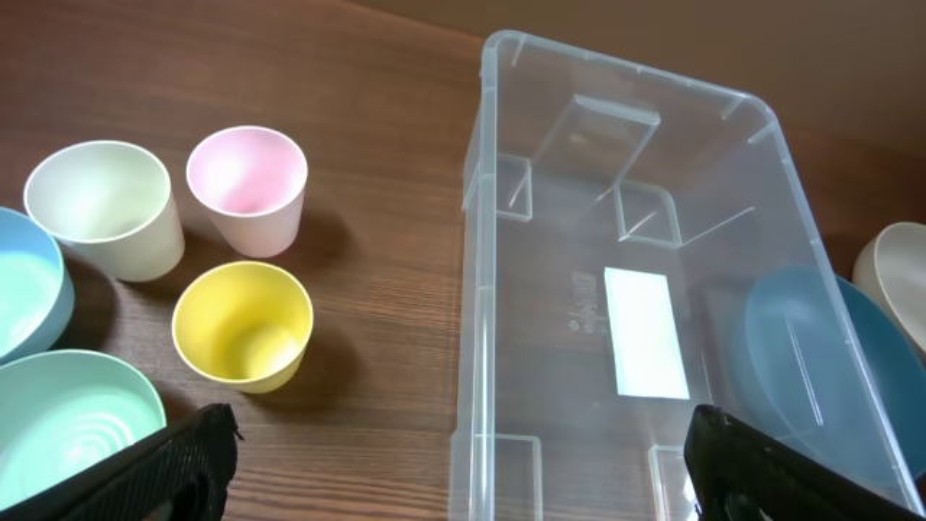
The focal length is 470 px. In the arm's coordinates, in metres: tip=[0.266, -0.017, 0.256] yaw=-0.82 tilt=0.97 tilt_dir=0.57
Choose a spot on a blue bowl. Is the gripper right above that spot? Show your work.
Blue bowl: at (36, 288)
Where the gripper would land: (367, 486)
Error right in the picture ≈ -0.240 m
Error up in the picture ≈ 0.119 m
Picture right, in the arm's axes = (cos(yaw), sin(yaw)) = (cos(-0.82), sin(-0.82)) = (0.682, -0.731)
Picture up, in the arm's axes = (-sin(yaw), cos(yaw)) = (0.731, 0.682)
Move = error right * picture right + error up * picture up = -0.240 * (0.682, -0.731) + 0.119 * (0.731, 0.682) = (-0.077, 0.257) m
New position = tip + move = (0.266, -0.017) + (-0.077, 0.257) = (0.189, 0.240) m
Length of the move = sqrt((-0.077)^2 + 0.257^2) = 0.268 m
Lined up (within 0.02 m)? 0.268 >= 0.02, so no
